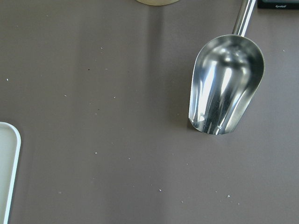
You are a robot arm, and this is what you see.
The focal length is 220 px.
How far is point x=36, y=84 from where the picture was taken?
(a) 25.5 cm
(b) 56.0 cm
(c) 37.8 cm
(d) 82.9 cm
(c) 37.8 cm
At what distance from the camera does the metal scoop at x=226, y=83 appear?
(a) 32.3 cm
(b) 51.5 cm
(a) 32.3 cm
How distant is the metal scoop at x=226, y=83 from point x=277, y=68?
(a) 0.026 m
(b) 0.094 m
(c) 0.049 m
(b) 0.094 m
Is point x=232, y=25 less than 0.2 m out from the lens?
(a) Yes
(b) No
(b) No
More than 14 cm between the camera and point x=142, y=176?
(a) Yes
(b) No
(a) Yes
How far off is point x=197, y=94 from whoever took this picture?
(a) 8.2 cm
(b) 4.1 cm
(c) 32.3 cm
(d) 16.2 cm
(c) 32.3 cm
